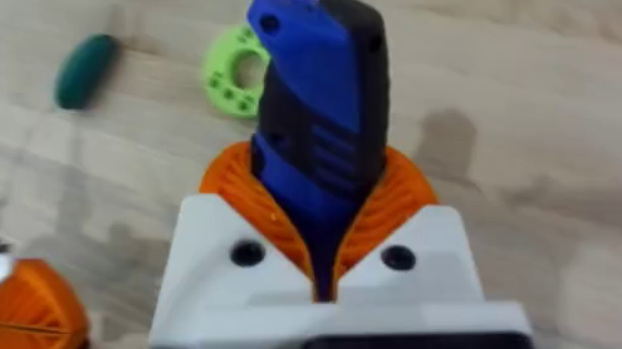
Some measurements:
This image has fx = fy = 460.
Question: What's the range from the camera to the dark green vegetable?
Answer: approx. 46.3 cm

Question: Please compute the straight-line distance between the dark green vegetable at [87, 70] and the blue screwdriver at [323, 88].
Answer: approx. 39.5 cm

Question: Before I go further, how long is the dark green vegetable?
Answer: approx. 8.9 cm

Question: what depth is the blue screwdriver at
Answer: approx. 14.3 cm

